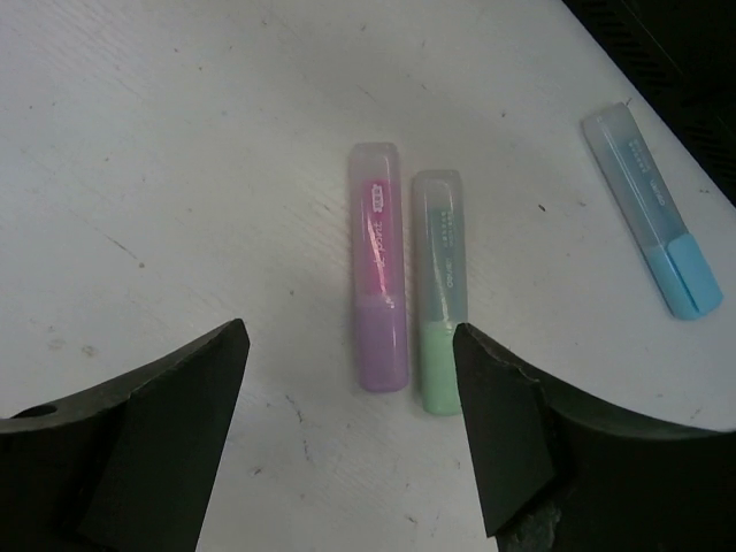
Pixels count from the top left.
**What distance separates the green highlighter at [439, 291] from the camera?
Options: 21.8 centimetres | 46.7 centimetres | 99.9 centimetres**
21.8 centimetres

**Tell me if the blue highlighter at [652, 207] is beyond 30 centimetres from the camera.
Options: Yes | No**
No

**Next, the distance between the blue highlighter at [652, 207] and the purple highlighter at [378, 282].
Options: 8.7 centimetres | 14.3 centimetres**
14.3 centimetres

**Work out whether the point at [166, 370] or the purple highlighter at [378, 282] is the more distant one.
Options: the purple highlighter at [378, 282] | the point at [166, 370]**
the purple highlighter at [378, 282]

**Tell me which of the point at [188, 374] and the point at [359, 496] sits nearer to the lens.
Options: the point at [188, 374] | the point at [359, 496]**
the point at [188, 374]

**Where along the depth axis is the point at [130, 277], counting from the camera?
Options: 21.4 centimetres | 64.7 centimetres | 112.6 centimetres | 37.2 centimetres**
21.4 centimetres

**The point at [498, 397] and the point at [31, 35]: which is further from the camera?
Options: the point at [498, 397] | the point at [31, 35]**
the point at [31, 35]

